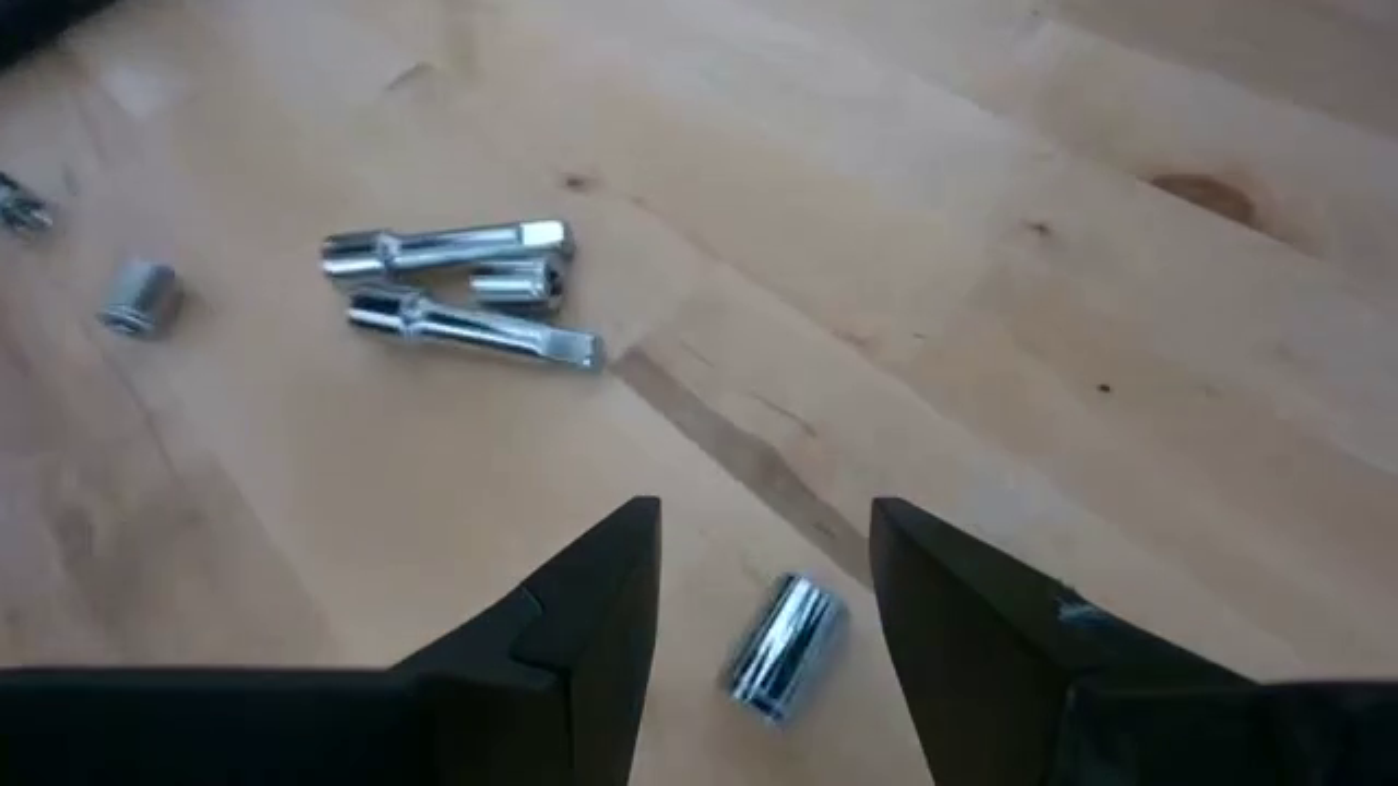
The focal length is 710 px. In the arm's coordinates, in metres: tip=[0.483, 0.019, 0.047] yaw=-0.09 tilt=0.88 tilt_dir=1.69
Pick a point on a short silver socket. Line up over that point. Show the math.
Short silver socket: at (780, 640)
Where the gripper would land: (800, 573)
Offset right in the picture ≈ -0.004 m
Offset up in the picture ≈ -0.012 m
Picture right, in the arm's axes = (cos(yaw), sin(yaw)) = (cos(-0.09), sin(-0.09)) = (0.996, -0.090)
Picture up, in the arm's axes = (-sin(yaw), cos(yaw)) = (0.090, 0.996)
Move = offset right × picture right + offset up × picture up = -0.004 × (0.996, -0.090) + (-0.012) × (0.090, 0.996) = (-0.005, -0.012) m
Goal = tip + move = (0.483, 0.019) + (-0.005, -0.012) = (0.478, 0.007) m
Distance to move = √((-0.005)² + (-0.012)²) = 0.013 m
Lined up before the move (within 0.02 m)? 0.013 < 0.02, so yes
